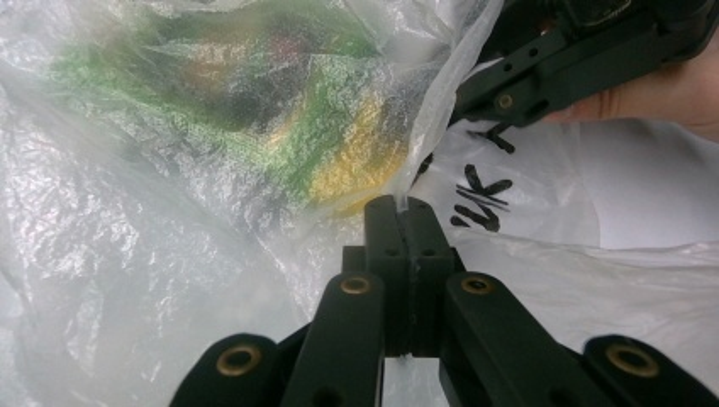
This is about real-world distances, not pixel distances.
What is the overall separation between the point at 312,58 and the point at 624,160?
0.194 m

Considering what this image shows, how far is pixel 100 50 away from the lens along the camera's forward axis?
0.206m

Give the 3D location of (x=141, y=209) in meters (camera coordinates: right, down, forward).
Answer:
(-0.107, 0.003, 0.179)

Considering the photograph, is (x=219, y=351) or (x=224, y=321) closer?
(x=219, y=351)

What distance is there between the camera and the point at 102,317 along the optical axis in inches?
6.37

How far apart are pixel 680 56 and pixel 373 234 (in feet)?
0.502

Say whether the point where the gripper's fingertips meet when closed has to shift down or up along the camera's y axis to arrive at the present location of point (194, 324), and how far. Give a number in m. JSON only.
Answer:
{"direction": "down", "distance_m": 0.047}

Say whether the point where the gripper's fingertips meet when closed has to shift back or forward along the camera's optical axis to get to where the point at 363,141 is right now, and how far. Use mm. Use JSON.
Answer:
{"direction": "forward", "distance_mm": 80}

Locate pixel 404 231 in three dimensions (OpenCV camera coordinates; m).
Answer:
(0.011, 0.007, 0.092)

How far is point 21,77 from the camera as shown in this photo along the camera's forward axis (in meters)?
0.194

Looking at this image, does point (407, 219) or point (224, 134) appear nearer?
point (407, 219)

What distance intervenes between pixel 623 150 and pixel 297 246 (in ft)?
0.661

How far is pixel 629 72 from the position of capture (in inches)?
5.93

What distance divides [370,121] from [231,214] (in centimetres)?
8.6

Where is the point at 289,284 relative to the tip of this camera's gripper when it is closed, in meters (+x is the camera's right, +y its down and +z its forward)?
(-0.043, 0.030, 0.060)

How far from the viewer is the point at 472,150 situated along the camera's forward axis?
20.9cm

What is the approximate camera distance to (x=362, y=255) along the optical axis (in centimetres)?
9.1

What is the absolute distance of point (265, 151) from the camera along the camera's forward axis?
0.194 m

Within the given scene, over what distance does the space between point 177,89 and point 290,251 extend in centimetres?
11.2

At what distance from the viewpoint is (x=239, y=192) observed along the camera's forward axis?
0.611 ft

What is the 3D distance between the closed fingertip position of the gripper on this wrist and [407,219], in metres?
0.019

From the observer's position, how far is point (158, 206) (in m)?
0.180

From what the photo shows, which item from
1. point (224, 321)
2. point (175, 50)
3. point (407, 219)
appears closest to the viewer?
point (407, 219)

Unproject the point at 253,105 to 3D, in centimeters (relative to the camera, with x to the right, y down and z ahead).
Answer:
(-5.8, -5.4, 20.2)

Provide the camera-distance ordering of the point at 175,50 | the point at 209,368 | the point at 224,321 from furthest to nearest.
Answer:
the point at 175,50 → the point at 224,321 → the point at 209,368

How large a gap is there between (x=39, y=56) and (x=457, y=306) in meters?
0.257

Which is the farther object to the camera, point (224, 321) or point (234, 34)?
point (234, 34)
